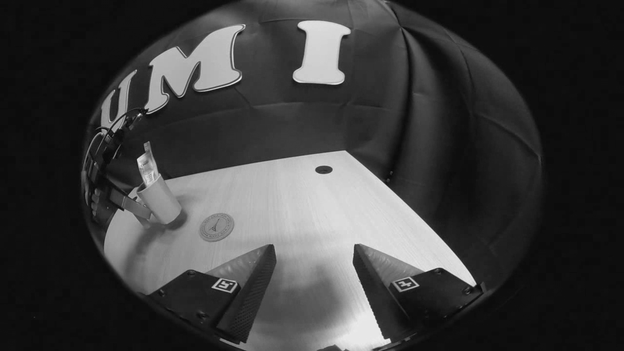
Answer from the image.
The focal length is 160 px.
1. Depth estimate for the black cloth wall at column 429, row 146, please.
17 inches
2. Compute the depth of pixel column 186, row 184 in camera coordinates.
18 inches
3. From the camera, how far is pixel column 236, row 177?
19 inches
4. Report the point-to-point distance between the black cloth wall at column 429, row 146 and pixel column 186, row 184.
36 inches
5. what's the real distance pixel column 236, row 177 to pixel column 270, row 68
16 inches
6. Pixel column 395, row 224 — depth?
11 inches
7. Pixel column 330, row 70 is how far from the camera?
15 inches
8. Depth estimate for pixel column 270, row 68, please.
13 inches
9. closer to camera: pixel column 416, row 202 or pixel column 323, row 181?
pixel column 323, row 181
